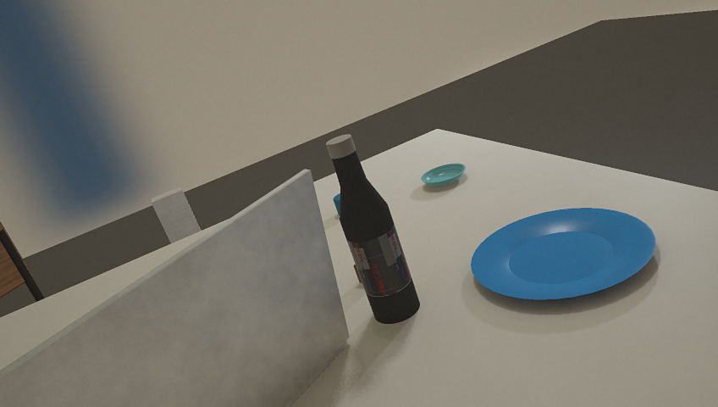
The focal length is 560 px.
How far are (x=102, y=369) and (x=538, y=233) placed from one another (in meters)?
0.558

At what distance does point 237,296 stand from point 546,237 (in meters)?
0.430

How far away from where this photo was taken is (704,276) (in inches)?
23.01

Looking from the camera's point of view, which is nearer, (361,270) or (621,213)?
(361,270)

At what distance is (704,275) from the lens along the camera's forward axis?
0.587 metres

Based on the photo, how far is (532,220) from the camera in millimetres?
785

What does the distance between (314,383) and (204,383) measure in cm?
16.0

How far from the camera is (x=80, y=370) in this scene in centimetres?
40.4

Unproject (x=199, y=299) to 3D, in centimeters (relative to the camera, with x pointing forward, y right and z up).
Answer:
(48.3, -13.6, -8.2)

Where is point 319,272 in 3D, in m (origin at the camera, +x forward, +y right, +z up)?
(0.612, -0.043, -0.075)

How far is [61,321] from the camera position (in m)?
1.032

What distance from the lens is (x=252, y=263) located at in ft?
1.734

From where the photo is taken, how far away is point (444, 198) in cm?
99.0

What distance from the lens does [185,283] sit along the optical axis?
1.539 ft

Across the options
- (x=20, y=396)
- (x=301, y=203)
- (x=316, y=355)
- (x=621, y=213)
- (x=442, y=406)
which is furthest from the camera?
(x=621, y=213)

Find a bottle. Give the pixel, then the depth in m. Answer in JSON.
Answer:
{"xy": [372, 238], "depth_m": 0.645}

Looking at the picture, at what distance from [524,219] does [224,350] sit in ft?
1.526

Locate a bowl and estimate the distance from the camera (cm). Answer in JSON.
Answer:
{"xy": [444, 175], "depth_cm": 108.6}

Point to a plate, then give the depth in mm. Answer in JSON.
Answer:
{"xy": [563, 253], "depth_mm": 701}

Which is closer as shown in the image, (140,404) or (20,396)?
(20,396)
